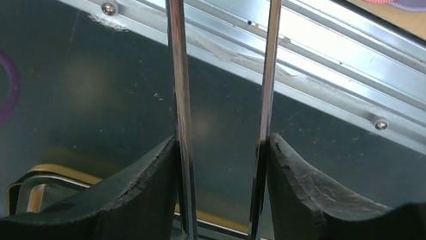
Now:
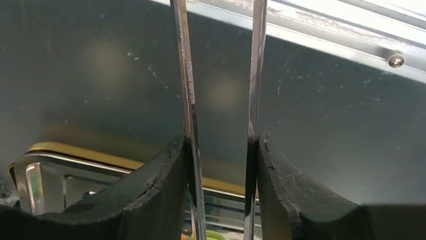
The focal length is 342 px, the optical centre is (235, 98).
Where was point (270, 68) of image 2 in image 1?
[276, 120]
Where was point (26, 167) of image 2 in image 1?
[32, 188]
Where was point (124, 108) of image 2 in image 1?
[137, 140]
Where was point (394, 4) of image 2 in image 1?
[384, 81]
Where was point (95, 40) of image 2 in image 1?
[128, 79]
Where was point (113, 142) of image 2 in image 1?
[116, 171]
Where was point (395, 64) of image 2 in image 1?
[380, 127]
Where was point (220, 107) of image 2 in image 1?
[226, 148]
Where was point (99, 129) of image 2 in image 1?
[107, 157]
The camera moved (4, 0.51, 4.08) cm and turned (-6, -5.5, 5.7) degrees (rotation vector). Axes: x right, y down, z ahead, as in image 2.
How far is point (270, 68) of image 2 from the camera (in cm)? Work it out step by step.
Match in image 1: (276, 120)
Lens distortion: small
With the camera's turn undone = (276, 120) rotated by (6, 5.5, -5.7) degrees = (310, 78)
Shift in x = 310 - 270 = 40 px
Pixels from centre = 310 - 235 = 75 px
Depth = (focal length · move right - pixels from centre · move ahead) / shift = (342 · 4 - 75 · 4.08) / 40 = (1368 - 306) / 40 = 1062 / 40 = 26.6 cm
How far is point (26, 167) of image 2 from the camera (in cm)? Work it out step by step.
Match in image 1: (32, 188)
Lens distortion: small
With the camera's turn undone = (32, 188) rotated by (6, 5.5, -5.7) degrees = (86, 164)
Shift in x = 86 - 26 = 60 px
Pixels from centre = 86 - 235 = -149 px
Depth = (focal length · move right - pixels from centre · move ahead) / shift = (342 · 4 - (-149) · 4.08) / 60 = (1368 - (-607.92)) / 60 = 1975.92 / 60 = 32.9 cm
